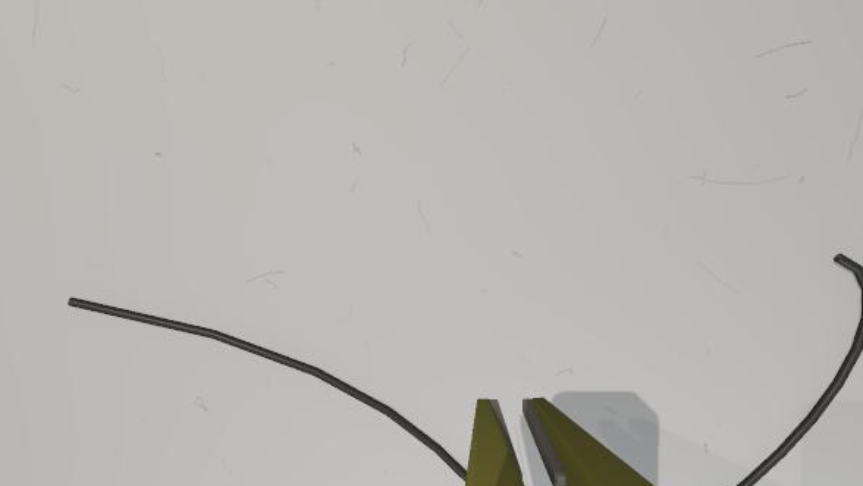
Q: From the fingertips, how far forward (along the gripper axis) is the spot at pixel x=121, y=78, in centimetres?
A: 11.1
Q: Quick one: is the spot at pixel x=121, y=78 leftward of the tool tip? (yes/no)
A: yes
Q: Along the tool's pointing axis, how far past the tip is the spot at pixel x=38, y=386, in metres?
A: 0.102
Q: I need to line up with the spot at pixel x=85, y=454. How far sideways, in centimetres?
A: left: 17.8
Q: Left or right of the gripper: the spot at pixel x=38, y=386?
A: left
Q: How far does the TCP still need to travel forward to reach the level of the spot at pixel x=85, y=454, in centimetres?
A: 9.9
